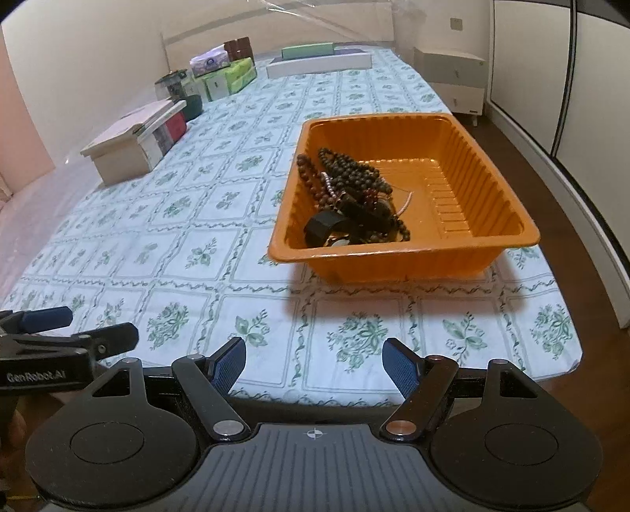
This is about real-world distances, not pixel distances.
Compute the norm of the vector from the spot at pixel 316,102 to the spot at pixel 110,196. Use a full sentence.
A straight line from the spot at pixel 316,102 to the spot at pixel 110,196 would be 49.2 cm long.
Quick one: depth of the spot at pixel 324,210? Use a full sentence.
The spot at pixel 324,210 has a depth from the camera of 25.2 cm.
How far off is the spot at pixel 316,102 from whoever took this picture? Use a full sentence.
The distance between the lens and the spot at pixel 316,102 is 59.5 cm.
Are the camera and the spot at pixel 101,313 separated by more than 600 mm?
nope
